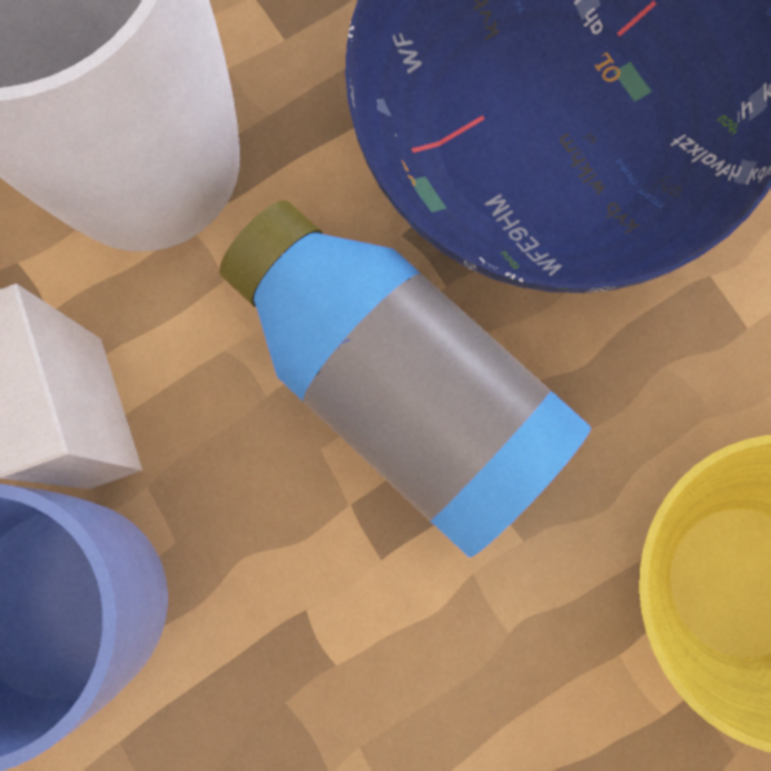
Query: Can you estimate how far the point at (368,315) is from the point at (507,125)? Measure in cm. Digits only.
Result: 9.8
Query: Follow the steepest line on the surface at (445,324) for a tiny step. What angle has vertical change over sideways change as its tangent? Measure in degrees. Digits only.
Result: 38
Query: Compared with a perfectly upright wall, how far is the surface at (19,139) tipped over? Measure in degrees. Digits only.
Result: 0
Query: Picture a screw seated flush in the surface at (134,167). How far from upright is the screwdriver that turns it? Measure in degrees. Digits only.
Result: 89
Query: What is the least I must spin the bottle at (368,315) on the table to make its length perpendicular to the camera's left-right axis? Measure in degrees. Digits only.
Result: 48
